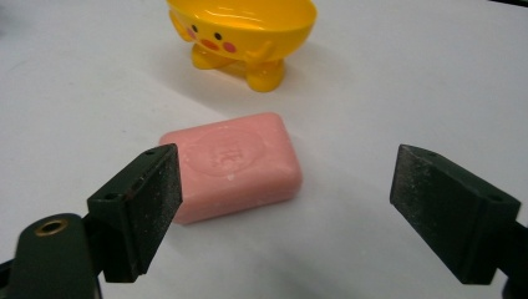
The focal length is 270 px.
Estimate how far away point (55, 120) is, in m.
0.210
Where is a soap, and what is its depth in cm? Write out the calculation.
Pixel: (231, 165)
Opposite edges: (222, 121), (241, 210)
Apparent span = sqrt((241 - 222)^2 + (210 - 121)^2) = 91 px
Actual span: about 5.3 cm
Depth = focal length * actual span / apparent span = 270 * 5.3 / 91 = 15.7 cm
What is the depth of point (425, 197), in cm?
8.5
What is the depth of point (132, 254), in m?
0.069
